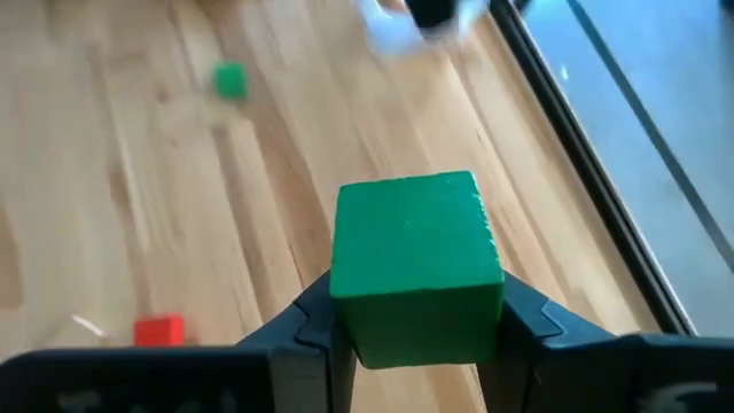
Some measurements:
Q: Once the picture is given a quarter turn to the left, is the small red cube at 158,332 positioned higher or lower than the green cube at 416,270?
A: lower
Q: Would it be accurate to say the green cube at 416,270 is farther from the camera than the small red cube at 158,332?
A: no
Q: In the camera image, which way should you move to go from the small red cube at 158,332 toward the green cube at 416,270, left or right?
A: right
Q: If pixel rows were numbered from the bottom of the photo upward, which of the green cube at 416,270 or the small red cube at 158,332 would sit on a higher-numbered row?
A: the green cube
